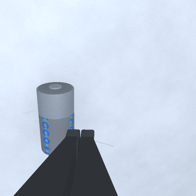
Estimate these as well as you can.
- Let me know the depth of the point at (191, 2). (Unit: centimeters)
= 16.2
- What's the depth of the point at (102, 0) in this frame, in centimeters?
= 14.1
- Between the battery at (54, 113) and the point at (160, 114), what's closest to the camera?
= battery at (54, 113)
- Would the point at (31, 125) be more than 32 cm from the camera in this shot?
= no
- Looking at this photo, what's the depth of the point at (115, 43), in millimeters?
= 156
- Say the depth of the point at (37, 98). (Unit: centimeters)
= 13.8
